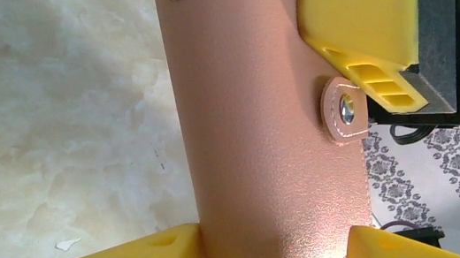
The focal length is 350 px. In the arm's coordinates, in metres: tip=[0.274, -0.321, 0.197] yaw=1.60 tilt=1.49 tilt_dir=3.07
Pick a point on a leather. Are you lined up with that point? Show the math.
Leather: pixel (343, 132)
Spot straight below the gripper: (276, 241)
Error right in the picture ~ 0.003 m
Error up in the picture ~ 0.033 m
Picture right, in the arm's axes = (cos(yaw), sin(yaw)) = (cos(1.60), sin(1.60)) = (-0.029, 1.000)
Picture up, in the arm's axes = (-sin(yaw), cos(yaw)) = (-1.000, -0.029)
Move = error right * picture right + error up * picture up = 0.003 * (-0.029, 1.000) + 0.033 * (-1.000, -0.029) = (-0.033, 0.002) m
Goal = tip + move = (0.274, -0.321) + (-0.033, 0.002) = (0.241, -0.319) m
Distance to move = sqrt((-0.033)**2 + 0.002**2) = 0.033 m
Lined up (within 0.02 m)? 0.033 >= 0.02, so no
